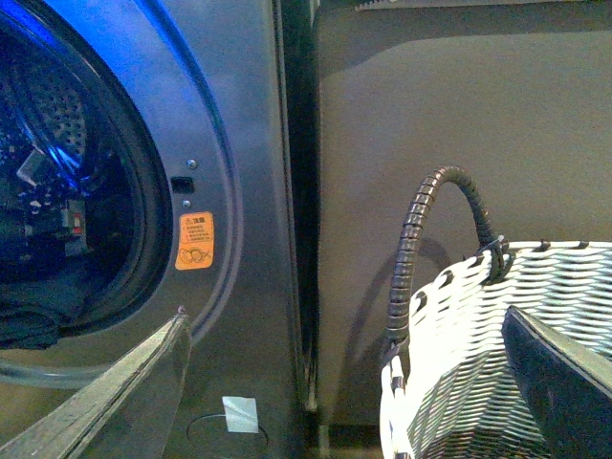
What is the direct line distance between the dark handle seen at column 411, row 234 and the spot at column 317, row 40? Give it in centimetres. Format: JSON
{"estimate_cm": 16.9}
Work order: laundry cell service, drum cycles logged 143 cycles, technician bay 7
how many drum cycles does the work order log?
143 cycles
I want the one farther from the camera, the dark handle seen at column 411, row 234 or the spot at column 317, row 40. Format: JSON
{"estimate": "spot at column 317, row 40"}
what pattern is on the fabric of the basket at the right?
black and white stripes
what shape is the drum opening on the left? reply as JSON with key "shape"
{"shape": "round"}
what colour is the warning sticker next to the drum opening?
The sticker is orange.
